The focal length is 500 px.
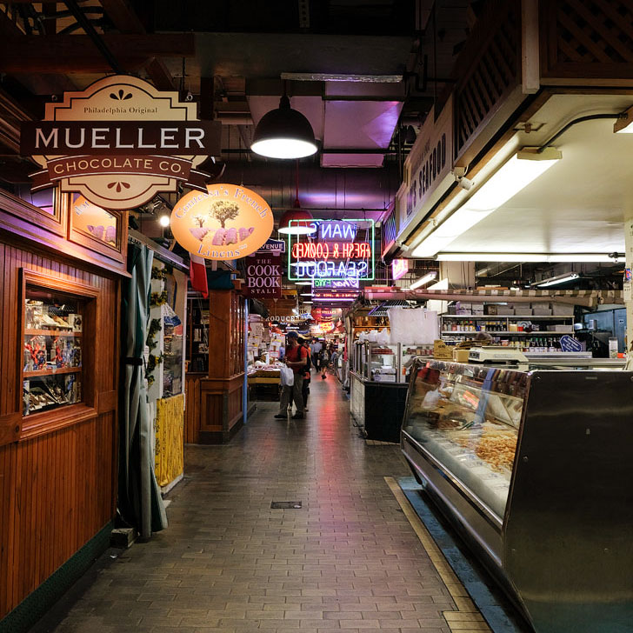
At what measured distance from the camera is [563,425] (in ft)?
9.92

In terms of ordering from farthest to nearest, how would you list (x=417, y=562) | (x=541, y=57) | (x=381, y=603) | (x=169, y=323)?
1. (x=169, y=323)
2. (x=417, y=562)
3. (x=381, y=603)
4. (x=541, y=57)

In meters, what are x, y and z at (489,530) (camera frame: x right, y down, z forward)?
(1.15, 1.42, 3.35)

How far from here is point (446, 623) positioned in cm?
345

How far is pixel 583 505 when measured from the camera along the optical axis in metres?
3.08

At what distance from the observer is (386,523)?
541cm

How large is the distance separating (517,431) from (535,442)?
0.46 feet

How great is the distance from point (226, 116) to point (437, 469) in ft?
19.2

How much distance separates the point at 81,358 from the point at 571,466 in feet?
13.1

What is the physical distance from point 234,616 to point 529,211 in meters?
4.26

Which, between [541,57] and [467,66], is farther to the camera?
[467,66]

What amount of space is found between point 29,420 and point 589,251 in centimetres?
661

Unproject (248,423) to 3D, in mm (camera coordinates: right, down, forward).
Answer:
(-1620, 2549, 11969)

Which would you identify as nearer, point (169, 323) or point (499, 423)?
point (499, 423)

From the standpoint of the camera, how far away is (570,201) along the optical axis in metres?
4.50

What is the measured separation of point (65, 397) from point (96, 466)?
751 millimetres

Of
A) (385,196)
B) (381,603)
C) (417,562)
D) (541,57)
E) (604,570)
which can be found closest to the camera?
(541,57)

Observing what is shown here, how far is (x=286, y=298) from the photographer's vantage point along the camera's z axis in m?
18.4

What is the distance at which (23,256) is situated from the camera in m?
3.39

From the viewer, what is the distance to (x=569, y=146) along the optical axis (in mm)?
3279

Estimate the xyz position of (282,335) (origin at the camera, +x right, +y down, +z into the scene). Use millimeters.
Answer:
(-2007, 1093, 29469)

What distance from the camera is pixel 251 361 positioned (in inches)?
651

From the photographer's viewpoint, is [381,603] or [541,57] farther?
[381,603]
